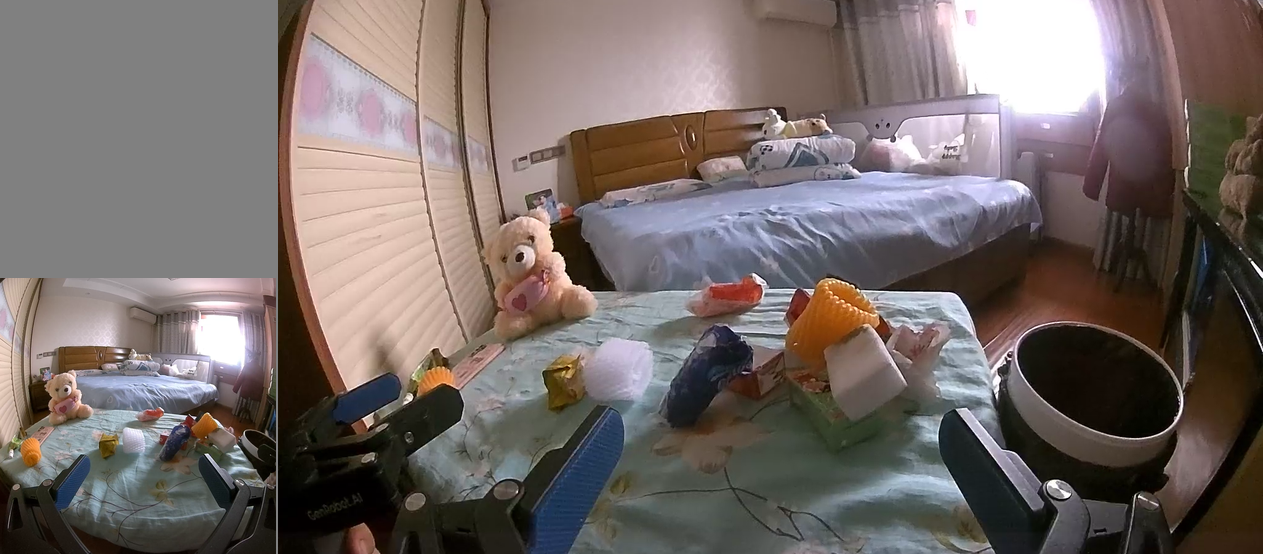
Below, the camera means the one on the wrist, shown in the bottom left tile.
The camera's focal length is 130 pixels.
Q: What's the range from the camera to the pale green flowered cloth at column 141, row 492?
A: 223 mm
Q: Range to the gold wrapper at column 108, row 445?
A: 308 mm
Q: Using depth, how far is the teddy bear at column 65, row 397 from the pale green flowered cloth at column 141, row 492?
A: 425 mm
